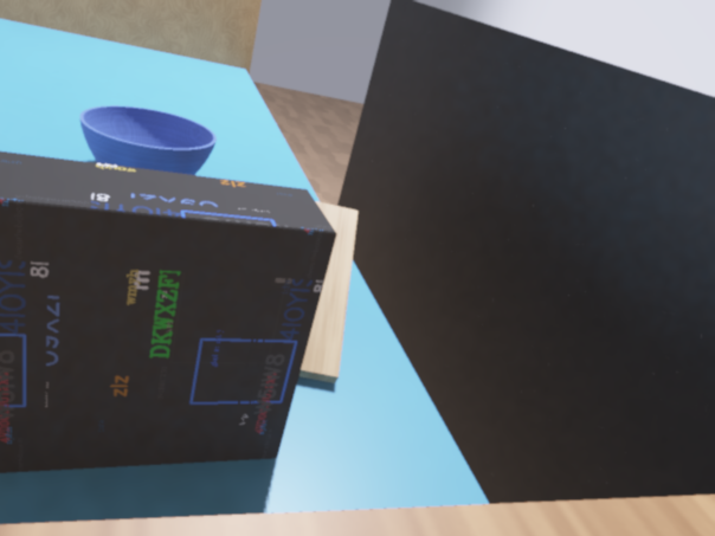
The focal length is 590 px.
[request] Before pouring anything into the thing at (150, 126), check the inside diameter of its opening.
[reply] 15.2 centimeters
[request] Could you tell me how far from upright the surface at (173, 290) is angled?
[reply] 0°
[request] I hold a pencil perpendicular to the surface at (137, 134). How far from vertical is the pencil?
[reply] 64°
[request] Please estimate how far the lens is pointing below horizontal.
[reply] 25°
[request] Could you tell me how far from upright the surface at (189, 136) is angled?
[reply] 20°
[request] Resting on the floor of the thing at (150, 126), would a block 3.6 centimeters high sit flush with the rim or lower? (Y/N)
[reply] Y
